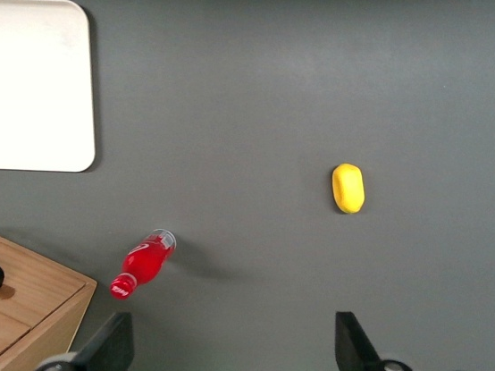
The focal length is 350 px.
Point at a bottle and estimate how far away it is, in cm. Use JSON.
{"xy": [145, 263], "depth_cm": 48.9}
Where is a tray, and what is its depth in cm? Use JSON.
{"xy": [24, 84], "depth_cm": 55.8}
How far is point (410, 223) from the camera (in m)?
0.600
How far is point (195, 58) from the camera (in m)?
0.549
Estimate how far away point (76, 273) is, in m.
0.619
